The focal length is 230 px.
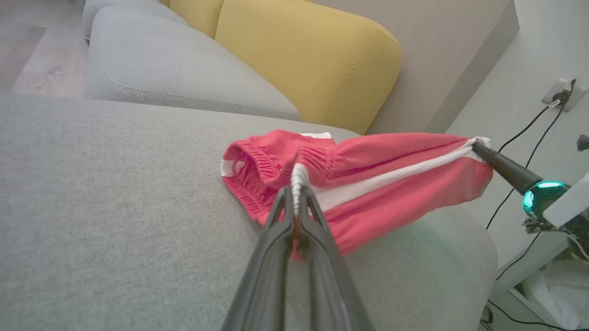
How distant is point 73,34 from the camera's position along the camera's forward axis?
1.457 m

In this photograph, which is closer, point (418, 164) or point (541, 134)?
point (418, 164)

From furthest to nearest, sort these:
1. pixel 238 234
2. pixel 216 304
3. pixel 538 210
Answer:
1. pixel 538 210
2. pixel 238 234
3. pixel 216 304

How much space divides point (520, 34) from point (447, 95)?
0.381m

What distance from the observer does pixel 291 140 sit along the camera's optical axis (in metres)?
0.214

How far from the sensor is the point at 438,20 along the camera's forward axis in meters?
0.769

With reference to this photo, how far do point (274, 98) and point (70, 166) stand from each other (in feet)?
2.013

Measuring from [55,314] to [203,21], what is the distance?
1814 mm

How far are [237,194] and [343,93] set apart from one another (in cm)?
64.5

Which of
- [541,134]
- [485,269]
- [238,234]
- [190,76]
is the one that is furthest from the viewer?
[541,134]

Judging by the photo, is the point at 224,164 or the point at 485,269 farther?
the point at 485,269

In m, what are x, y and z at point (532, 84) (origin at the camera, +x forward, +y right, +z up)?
(0.764, 0.855, 0.328)

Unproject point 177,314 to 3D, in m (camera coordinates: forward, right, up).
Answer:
(0.133, -0.071, -0.084)

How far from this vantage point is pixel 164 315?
0.425 feet

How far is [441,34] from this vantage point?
2.513 ft

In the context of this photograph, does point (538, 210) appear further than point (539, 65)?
No

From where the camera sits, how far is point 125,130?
0.248m

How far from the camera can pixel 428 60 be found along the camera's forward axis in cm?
80.5

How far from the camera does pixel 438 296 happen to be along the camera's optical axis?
25.1 centimetres

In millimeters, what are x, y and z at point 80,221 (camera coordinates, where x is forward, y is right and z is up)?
(149, -148, -32)

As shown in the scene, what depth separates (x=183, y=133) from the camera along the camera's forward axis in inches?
11.30

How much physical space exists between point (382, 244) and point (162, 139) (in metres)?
0.288

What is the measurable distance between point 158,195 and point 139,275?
0.235ft
